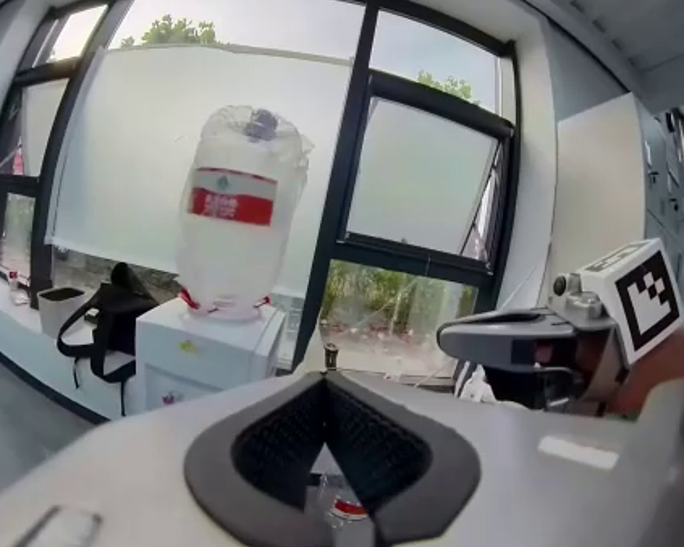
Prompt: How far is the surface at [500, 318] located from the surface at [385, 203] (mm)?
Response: 1044

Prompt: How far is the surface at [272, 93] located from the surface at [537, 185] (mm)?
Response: 1400

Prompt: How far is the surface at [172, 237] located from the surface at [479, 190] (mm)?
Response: 1665

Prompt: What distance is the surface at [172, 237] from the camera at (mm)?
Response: 1045

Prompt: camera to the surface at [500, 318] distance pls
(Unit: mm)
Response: 218

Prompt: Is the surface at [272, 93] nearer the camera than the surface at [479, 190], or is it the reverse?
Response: surface at [272, 93]

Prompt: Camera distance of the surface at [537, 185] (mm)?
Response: 999

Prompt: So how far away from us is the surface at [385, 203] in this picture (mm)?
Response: 1181

